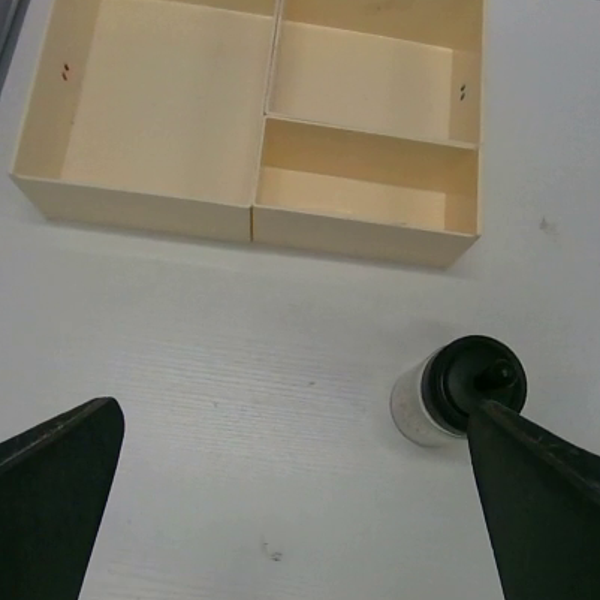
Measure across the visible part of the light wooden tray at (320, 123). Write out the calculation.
True size ~ 33.3 cm
Edge pixels: (38, 74), (479, 128)
Size in the image = sqrt((479 - 38)**2 + (128 - 74)**2) = 444 px
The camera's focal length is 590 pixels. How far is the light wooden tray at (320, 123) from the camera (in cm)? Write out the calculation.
Depth = focal length * true size / size in the image = 590 * 33.3 / 444 = 44.2 cm
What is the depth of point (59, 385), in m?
0.44
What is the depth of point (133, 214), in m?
0.44
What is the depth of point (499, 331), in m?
0.48
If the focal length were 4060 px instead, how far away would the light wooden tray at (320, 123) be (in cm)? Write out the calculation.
Depth = focal length * true size / size in the image = 4060 * 33.3 / 444 = 304.5 cm
